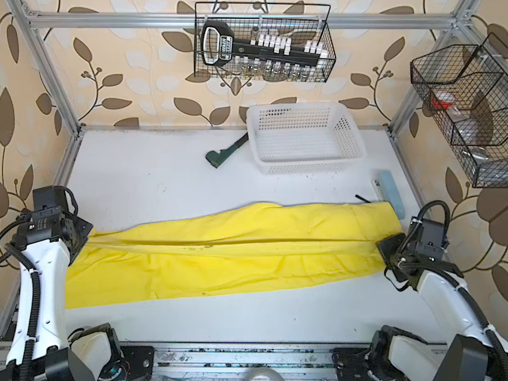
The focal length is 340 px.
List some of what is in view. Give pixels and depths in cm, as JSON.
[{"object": "dark green pipe wrench", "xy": [215, 158], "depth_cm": 113.1}, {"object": "red item in basket", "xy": [435, 102], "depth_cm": 83.6}, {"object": "white plastic laundry basket", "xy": [303, 137], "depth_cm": 120.7}, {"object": "black tool in basket", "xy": [220, 46], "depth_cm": 86.6}]
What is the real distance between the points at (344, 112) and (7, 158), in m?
1.043
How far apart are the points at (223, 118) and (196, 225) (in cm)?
44.6
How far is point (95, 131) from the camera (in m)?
1.229
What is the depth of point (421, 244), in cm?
67.4
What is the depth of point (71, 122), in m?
1.226
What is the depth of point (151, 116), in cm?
123.1
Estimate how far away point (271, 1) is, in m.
0.907
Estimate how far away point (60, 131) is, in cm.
118.8
